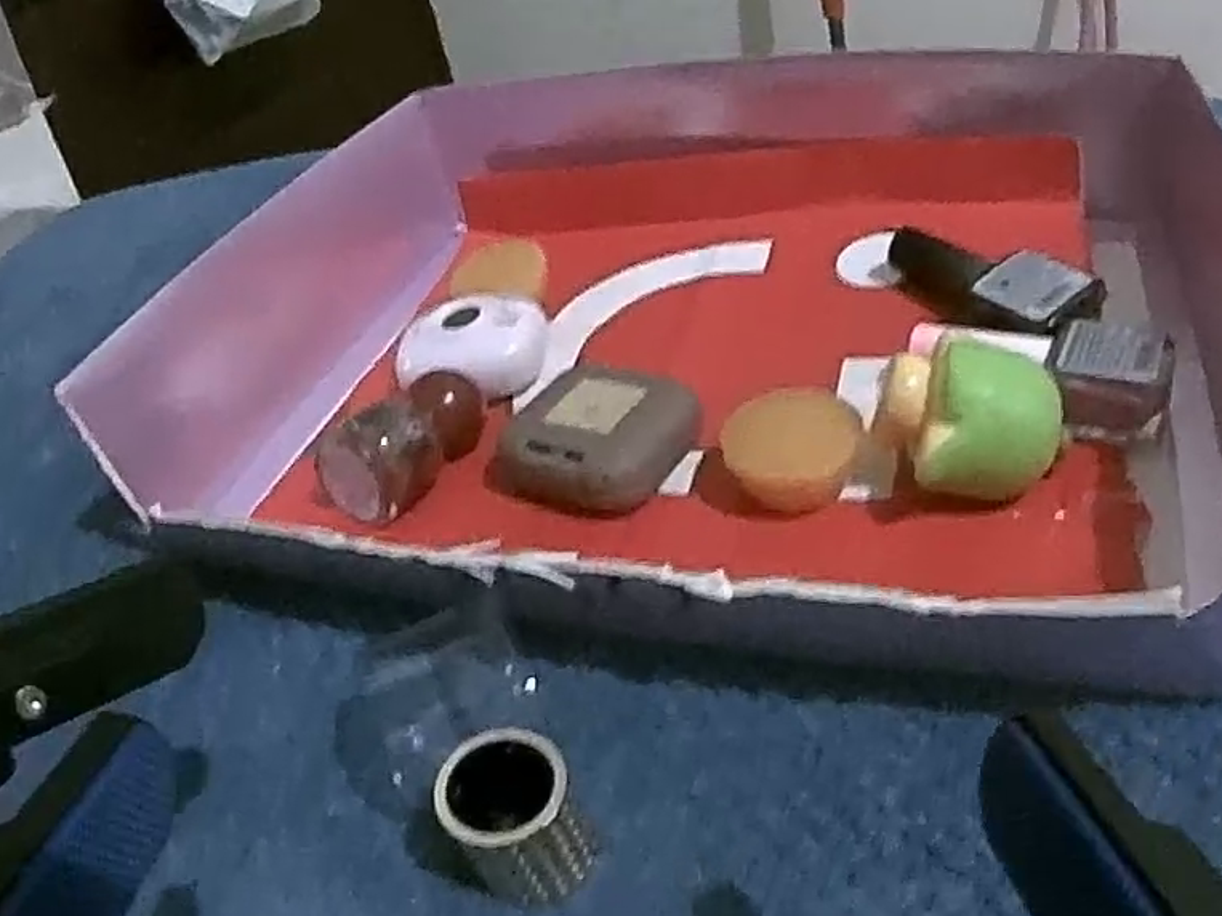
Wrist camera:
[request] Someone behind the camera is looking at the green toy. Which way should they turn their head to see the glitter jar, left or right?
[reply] left
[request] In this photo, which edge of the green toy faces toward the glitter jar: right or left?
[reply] left
